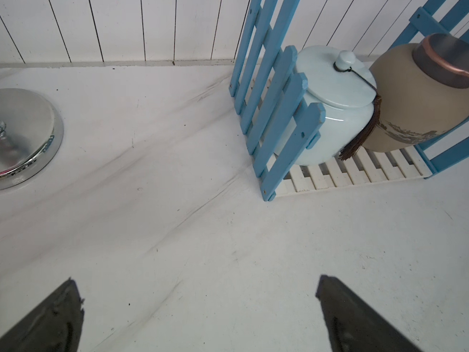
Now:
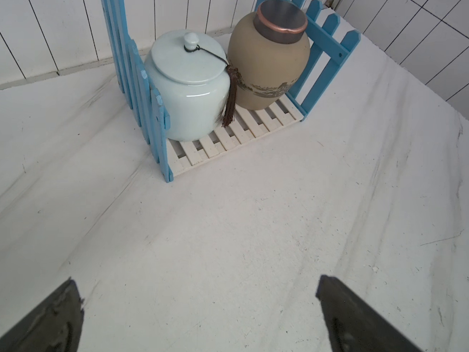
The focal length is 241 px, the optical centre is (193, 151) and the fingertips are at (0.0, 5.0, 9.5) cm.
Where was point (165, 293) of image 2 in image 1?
[245, 323]
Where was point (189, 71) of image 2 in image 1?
[337, 92]
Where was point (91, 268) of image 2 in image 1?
[176, 263]
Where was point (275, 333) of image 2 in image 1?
out of view
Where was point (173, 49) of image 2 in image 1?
[321, 65]
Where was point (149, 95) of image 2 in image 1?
[296, 108]
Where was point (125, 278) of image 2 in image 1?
[206, 288]
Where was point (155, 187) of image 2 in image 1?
[250, 202]
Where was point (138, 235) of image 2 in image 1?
[225, 246]
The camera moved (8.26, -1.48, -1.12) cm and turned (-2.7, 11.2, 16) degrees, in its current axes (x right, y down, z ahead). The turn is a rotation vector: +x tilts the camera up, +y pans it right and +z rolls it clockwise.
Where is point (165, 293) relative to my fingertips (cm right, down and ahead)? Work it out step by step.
Match in image 1: (245, 323)
Lens distortion: small
Corrected for the turn = (245, 323) rotated by (2.7, -11.2, -16) degrees = (237, 287)
Parallax in x = 237 - 165 = 72 px
Pixels from centre = 237 - 193 = 44 px
Depth = (focal length × move right - pixels from centre × move ahead) / parallax = (241 × 8.26 - 44 × (-1.12)) / 72 = (1990.66 - (-49.28)) / 72 = 2039.94 / 72 = 28.3 cm
Right of the camera ≈ -3.4 cm
Down from the camera ≈ 15.7 cm
From the fingertips = (right, down, depth) - fingertips = (-3.4, 15.7, 28.3) - (0.0, 5.0, 9.5) = (-3.4, 10.7, 18.8) cm
Between the fingers? no
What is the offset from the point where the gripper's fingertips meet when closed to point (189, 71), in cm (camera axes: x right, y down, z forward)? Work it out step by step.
Match in image 1: (337, 92)
Lens distortion: small
Corrected for the turn = (337, 92) rotated by (2.7, -11.2, -16) degrees = (260, 57)
Parallax in x = 260 - 189 = 71 px
Pixels from centre = 260 - 193 = 67 px
Depth = (focal length × move right - pixels from centre × move ahead) / parallax = (241 × 8.26 - 67 × (-1.12)) / 71 = (1990.66 - (-75.04)) / 71 = 2065.7 / 71 = 29.1 cm
Right of the camera ≈ -0.5 cm
Down from the camera ≈ -9.0 cm
From the fingertips = (right, down, depth) - fingertips = (-0.5, -9.0, 29.1) - (0.0, 5.0, 9.5) = (-0.5, -14.0, 19.6) cm
Between the fingers? no
